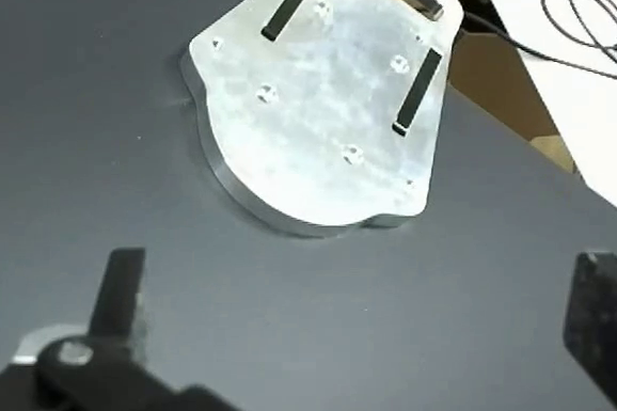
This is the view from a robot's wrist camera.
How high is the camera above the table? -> 398 mm
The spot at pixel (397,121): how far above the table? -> 25 mm
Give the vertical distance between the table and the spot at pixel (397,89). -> 25 mm
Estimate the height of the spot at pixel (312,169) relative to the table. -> 22 mm
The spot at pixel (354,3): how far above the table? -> 26 mm
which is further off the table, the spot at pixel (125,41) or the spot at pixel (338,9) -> The spot at pixel (338,9)
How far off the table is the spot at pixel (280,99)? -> 23 mm
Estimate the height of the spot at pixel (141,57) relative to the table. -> 0 mm
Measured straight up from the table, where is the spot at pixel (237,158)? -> 20 mm
